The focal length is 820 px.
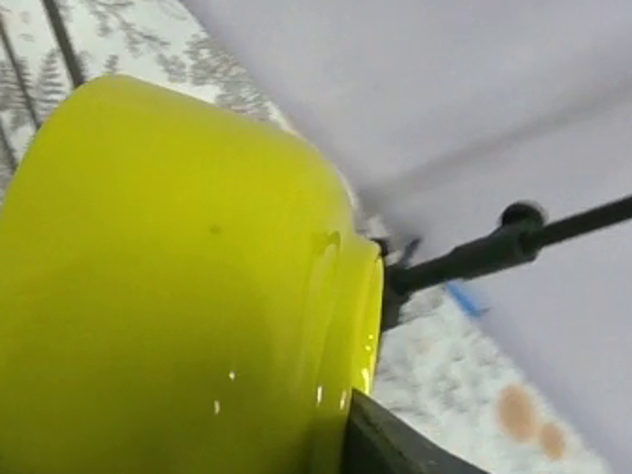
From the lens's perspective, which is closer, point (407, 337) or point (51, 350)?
point (51, 350)

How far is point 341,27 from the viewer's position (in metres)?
0.49

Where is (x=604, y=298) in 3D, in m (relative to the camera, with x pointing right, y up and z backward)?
(0.176, -0.040, -0.549)

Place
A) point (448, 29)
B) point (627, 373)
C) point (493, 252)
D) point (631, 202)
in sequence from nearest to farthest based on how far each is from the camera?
point (631, 202)
point (493, 252)
point (448, 29)
point (627, 373)

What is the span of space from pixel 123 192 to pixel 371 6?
37.6cm

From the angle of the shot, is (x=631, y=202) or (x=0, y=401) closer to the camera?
(x=0, y=401)

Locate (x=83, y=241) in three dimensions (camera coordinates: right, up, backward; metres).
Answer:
(-0.033, -0.001, -0.111)

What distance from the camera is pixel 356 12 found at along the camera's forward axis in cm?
47.4

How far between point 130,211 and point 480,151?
0.41 metres

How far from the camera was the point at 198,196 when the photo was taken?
11.9 cm

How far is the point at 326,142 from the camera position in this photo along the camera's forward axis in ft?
1.83

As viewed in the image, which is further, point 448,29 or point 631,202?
point 448,29

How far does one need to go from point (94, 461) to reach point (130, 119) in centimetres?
5.3

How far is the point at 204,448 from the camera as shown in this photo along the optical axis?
0.362 ft

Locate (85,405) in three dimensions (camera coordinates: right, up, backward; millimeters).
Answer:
(-32, -23, -107)

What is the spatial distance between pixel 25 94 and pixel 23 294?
1.169ft

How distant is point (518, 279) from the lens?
571 mm

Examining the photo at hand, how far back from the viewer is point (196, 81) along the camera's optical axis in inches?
20.05

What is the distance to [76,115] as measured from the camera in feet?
0.40

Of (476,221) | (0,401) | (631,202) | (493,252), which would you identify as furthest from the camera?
(476,221)

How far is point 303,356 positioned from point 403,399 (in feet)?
1.44

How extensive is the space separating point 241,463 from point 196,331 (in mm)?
20

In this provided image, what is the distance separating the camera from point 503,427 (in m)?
0.60
